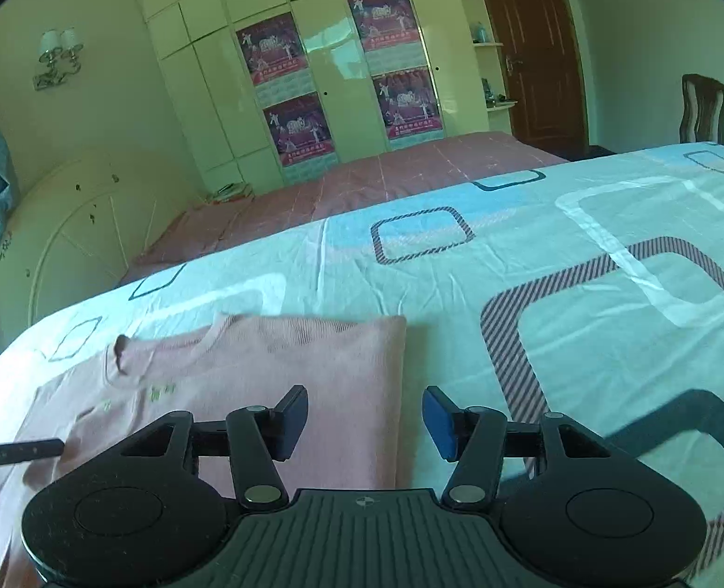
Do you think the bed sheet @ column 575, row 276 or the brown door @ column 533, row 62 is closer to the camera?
bed sheet

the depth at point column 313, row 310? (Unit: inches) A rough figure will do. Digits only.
12

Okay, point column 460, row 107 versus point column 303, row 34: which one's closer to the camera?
point column 303, row 34

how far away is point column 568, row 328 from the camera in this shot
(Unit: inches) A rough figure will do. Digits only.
8

